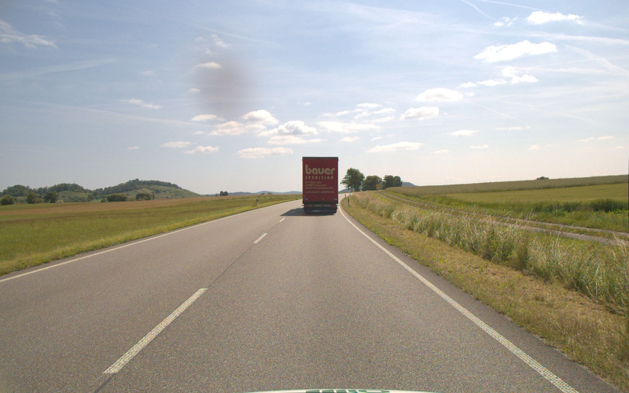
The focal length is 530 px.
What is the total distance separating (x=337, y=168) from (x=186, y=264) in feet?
85.9

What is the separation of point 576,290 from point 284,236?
1169 centimetres

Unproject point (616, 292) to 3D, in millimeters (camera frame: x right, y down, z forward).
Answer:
(4304, 1378, 7672)

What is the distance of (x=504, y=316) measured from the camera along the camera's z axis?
6734mm

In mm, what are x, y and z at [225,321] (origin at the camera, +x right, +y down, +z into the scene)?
(-1114, 1453, 6269)

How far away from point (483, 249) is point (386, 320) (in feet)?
26.3

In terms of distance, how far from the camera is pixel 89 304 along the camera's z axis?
23.9 ft

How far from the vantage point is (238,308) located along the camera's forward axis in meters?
6.97

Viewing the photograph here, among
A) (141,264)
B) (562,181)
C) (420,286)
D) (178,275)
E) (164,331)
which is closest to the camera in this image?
(164,331)

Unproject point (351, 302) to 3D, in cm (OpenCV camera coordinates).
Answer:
(46, 149, 758)

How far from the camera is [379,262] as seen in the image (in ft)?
39.5

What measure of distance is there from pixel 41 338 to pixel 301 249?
9.22 meters

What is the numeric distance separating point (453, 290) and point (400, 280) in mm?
1137

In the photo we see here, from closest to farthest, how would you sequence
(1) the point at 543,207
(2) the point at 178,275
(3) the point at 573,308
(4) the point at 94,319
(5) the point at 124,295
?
(4) the point at 94,319 → (3) the point at 573,308 → (5) the point at 124,295 → (2) the point at 178,275 → (1) the point at 543,207

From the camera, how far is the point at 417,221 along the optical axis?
23657mm

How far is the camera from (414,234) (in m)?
19.3

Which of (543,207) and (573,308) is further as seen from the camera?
(543,207)

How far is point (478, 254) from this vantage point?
13562mm

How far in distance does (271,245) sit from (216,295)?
7485mm

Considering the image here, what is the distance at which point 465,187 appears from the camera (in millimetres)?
70595

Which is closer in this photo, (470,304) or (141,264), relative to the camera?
(470,304)

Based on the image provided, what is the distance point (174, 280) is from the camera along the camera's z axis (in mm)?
9215

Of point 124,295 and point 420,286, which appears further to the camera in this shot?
point 420,286
